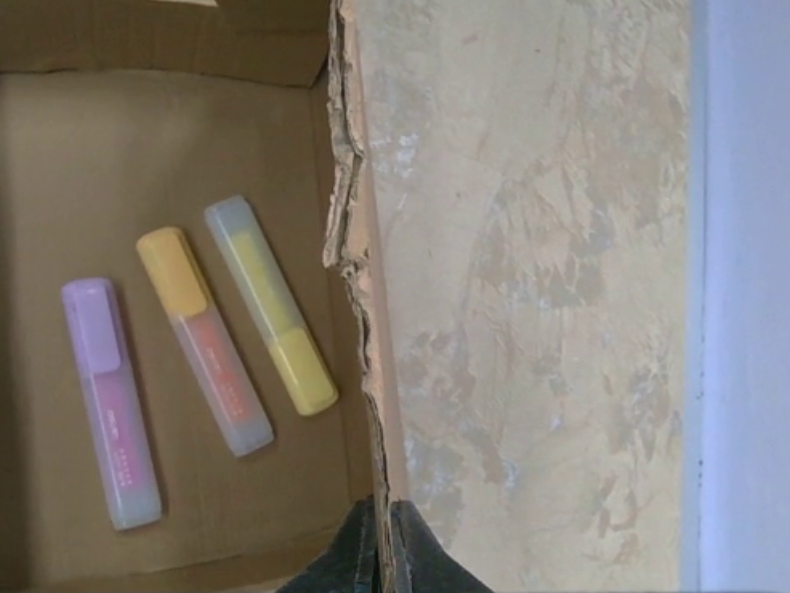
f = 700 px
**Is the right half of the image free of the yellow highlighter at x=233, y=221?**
yes

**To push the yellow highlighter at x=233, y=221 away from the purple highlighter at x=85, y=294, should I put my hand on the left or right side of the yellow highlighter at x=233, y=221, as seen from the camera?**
left

